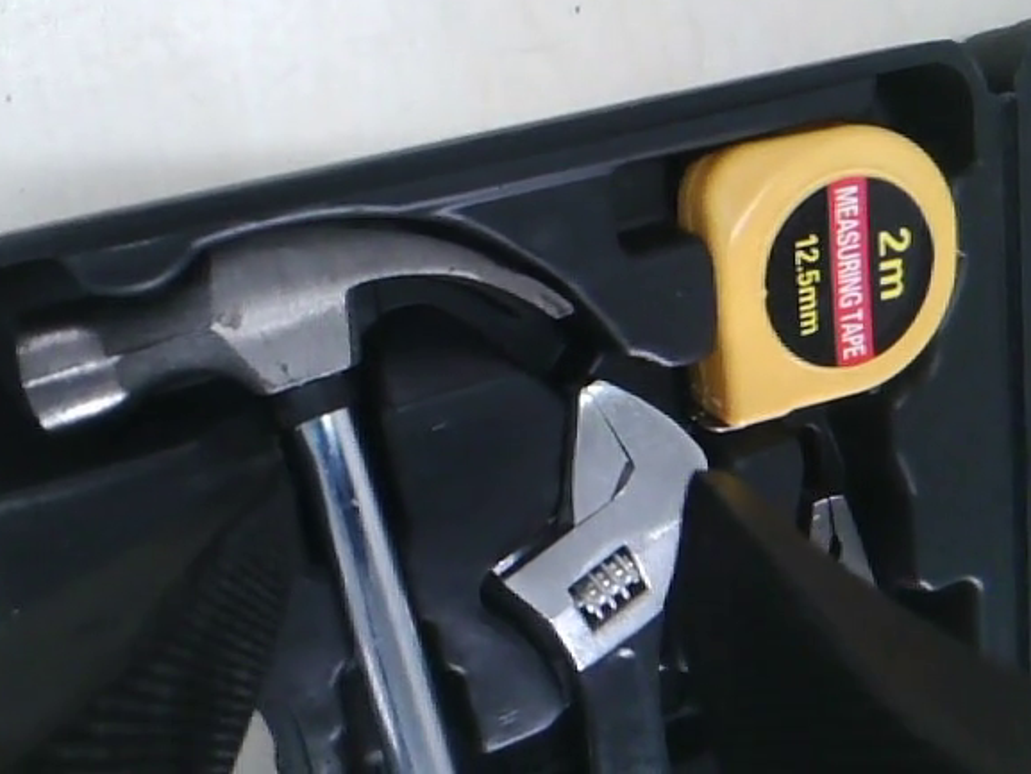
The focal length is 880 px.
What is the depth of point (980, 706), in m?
0.065
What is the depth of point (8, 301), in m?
0.143
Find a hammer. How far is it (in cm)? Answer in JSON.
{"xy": [265, 317], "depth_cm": 15.4}
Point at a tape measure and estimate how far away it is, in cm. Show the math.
Pixel: (826, 224)
Endpoints: (810, 132), (833, 397)
Span in pixels = √((833 − 810)² + (397 − 132)²) = 266 px
Physical span ≈ 5.6 cm
Distance from the camera = focal length × physical span / span in pixels = 880 × 5.6 / 266 = 18.5 cm
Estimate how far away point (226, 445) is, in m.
0.155
